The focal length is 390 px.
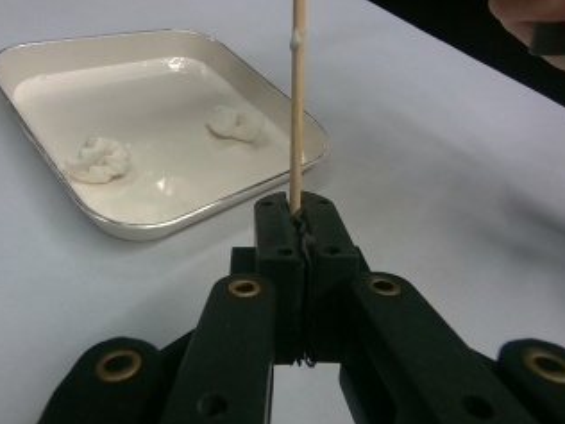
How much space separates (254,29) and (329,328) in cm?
33.7

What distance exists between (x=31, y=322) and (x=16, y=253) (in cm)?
3.2

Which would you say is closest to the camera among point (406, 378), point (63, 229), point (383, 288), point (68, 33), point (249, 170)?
point (406, 378)

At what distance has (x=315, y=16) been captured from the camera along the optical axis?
0.424 m

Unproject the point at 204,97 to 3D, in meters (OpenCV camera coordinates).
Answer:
(-0.052, -0.077, 0.256)

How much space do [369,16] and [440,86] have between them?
0.487ft

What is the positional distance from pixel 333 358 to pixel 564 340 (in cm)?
19.4

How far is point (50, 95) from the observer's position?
209 millimetres

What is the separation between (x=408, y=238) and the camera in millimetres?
228

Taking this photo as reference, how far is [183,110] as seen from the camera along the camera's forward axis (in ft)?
0.783

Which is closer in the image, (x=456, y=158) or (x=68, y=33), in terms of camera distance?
(x=68, y=33)

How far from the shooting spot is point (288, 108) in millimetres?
249

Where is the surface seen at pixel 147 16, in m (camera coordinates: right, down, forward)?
(-0.112, -0.161, 0.310)

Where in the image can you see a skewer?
(297, 106)

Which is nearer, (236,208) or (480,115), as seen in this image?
(236,208)

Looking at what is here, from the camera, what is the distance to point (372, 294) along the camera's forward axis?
0.235 feet

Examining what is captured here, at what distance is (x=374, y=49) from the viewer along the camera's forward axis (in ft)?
1.349

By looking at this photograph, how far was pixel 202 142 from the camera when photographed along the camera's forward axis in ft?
0.737
